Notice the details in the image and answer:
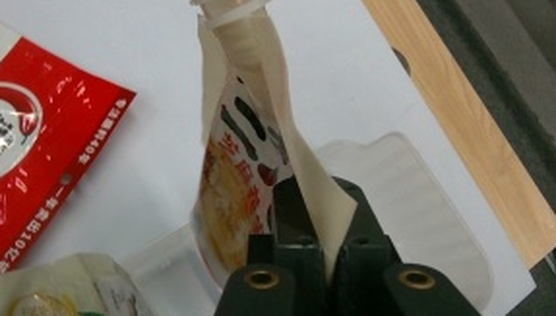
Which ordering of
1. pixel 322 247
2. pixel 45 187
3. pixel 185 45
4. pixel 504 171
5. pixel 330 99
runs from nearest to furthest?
1. pixel 322 247
2. pixel 45 187
3. pixel 185 45
4. pixel 330 99
5. pixel 504 171

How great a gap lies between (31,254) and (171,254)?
0.297 feet

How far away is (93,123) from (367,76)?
0.245 metres

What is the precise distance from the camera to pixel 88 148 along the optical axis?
296mm

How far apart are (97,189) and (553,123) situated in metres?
1.469

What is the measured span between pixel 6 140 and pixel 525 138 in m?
1.391

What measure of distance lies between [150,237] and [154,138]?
3.01 inches

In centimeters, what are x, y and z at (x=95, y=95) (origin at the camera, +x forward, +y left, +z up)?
(31.2, 13.4, 4.5)

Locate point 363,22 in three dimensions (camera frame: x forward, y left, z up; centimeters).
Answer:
(42.8, -8.5, 13.4)

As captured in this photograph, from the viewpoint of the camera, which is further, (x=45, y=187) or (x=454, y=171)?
(x=454, y=171)

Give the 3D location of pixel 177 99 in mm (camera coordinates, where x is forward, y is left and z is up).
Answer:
(342, 81, 46)

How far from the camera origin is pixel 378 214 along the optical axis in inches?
13.06

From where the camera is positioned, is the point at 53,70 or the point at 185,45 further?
the point at 185,45

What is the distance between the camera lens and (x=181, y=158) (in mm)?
326

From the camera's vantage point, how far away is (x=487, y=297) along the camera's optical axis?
0.267 metres

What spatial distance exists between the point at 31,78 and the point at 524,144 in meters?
1.356

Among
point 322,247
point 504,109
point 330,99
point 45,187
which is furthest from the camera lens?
point 504,109

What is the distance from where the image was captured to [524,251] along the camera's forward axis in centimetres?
41.8

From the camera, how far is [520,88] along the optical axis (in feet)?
4.479

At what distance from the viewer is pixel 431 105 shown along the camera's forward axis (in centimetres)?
44.4

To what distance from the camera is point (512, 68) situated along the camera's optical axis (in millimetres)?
1384

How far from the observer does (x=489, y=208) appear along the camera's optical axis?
40.0 cm

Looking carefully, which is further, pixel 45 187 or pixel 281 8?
pixel 281 8
